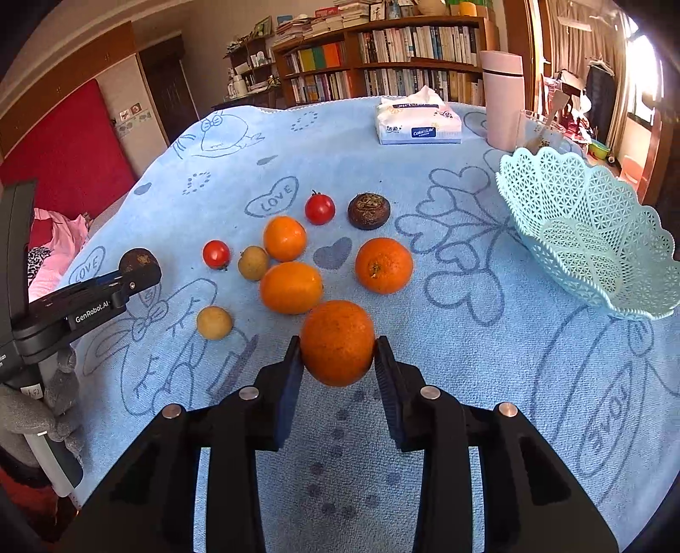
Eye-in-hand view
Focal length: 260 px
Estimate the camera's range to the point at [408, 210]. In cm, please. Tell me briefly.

Along the camera's viewing axis, the point at [408, 210] is 23.9 cm out.

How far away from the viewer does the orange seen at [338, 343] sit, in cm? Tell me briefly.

In this image, the depth of the orange seen at [338, 343] is roughly 10.6 cm.

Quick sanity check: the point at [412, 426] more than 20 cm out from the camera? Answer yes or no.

no

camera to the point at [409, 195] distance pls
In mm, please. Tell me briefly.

The point at [409, 195] has a depth from the camera of 253 mm.

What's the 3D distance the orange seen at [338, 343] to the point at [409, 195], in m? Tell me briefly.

The Euclidean distance from the orange seen at [338, 343] to the point at [409, 195] measures 0.199 m.

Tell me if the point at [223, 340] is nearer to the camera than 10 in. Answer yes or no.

yes

